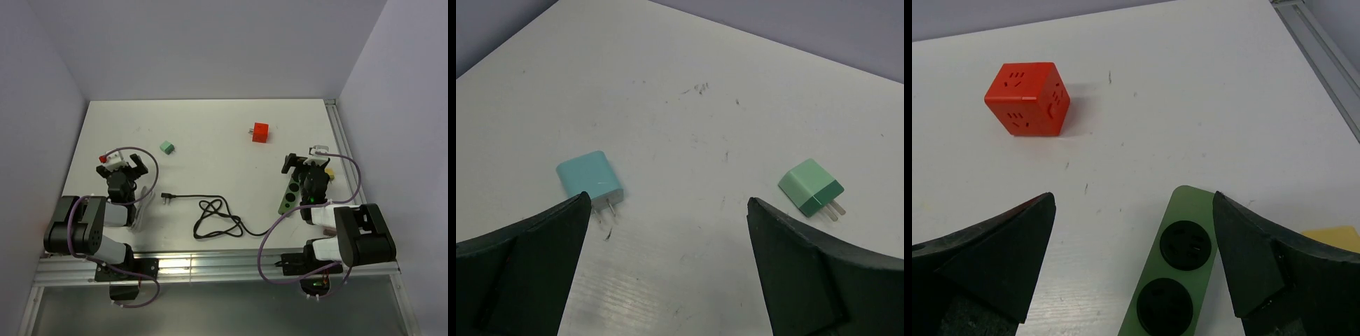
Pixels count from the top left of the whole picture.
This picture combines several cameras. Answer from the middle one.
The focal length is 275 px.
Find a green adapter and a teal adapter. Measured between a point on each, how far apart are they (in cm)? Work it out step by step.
Green adapter: at (811, 185), depth ~ 25.4 cm
Teal adapter: at (588, 178), depth ~ 22.4 cm
Gap across the image ~ 19.7 cm
Depth gap = 25.4 - 22.4 = 3.0 cm
Distance = sqrt(gap across the image**2 + depth gap**2) = sqrt(19.7**2 + 3.0**2) = 19.9 cm
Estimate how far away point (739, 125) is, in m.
0.321
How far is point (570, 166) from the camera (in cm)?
22.7
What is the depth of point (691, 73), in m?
0.362
